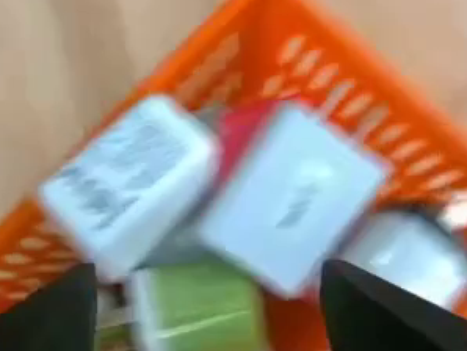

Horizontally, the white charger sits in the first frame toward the left.
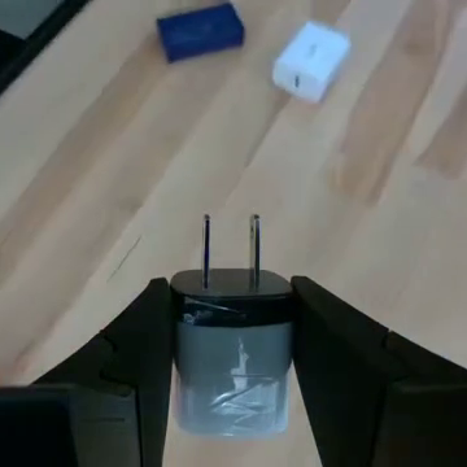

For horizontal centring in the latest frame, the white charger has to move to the left.
